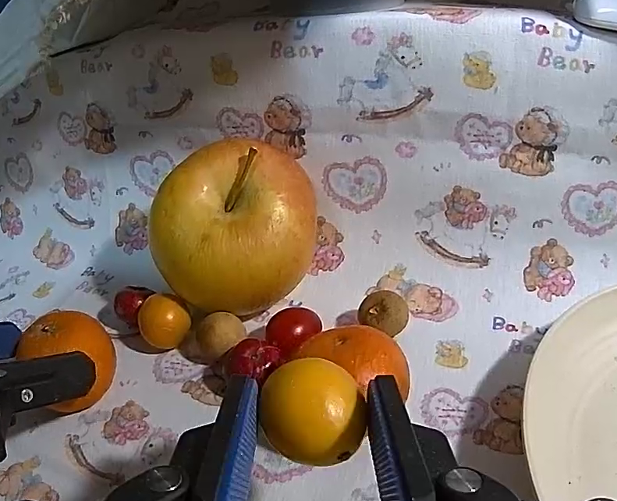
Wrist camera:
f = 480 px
Question: which is deeper the spot at (53, 271) or the spot at (420, 214)
Answer: spot at (53, 271)

Question: Is the spot at (157, 135) or the spot at (468, 104) the nearer one?
Answer: spot at (468, 104)

Question: Which one is farther, camera-wise: the spot at (380, 146) or the spot at (551, 488)?
Answer: spot at (380, 146)

Question: How far is the spot at (592, 212) from where the picture was taken (mm)? Number only.
Answer: 220

Question: how far away is the spot at (551, 488) from the spot at (157, 135)
Answer in mm. Number only.
Answer: 277

